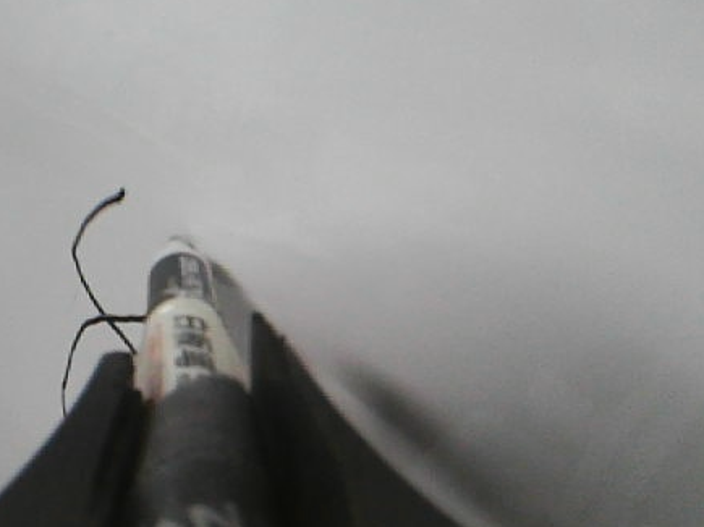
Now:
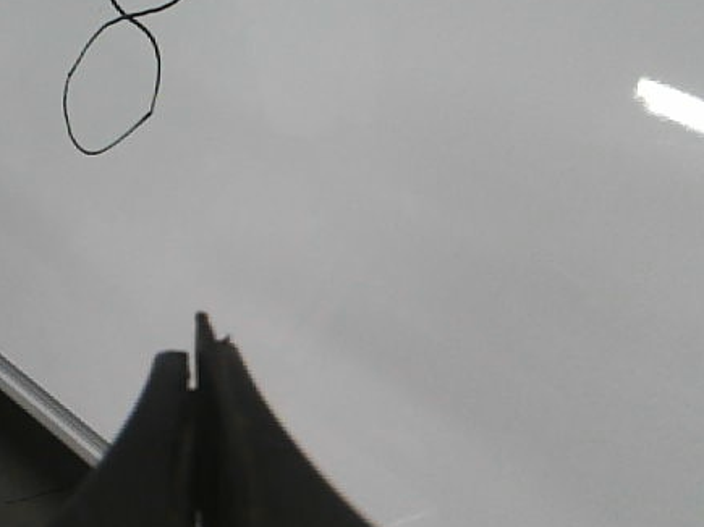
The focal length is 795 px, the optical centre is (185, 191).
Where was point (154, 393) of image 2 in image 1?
on the gripper
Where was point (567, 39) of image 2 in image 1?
out of view
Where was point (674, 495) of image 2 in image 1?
out of view
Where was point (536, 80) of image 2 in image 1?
out of view
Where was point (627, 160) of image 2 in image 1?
out of view
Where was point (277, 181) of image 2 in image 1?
out of view
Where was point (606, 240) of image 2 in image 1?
out of view
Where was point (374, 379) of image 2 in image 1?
out of view
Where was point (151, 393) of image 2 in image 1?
on the gripper
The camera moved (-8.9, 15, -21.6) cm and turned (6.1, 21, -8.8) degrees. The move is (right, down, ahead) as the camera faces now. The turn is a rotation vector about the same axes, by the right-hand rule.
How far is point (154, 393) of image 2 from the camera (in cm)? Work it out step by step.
In image 1: it moves with the camera, so can't triangulate
Estimated depth ≈ 9.8 cm
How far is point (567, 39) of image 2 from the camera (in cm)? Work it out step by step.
In image 1: out of view, so can't triangulate
Estimated depth ≈ 32.5 cm
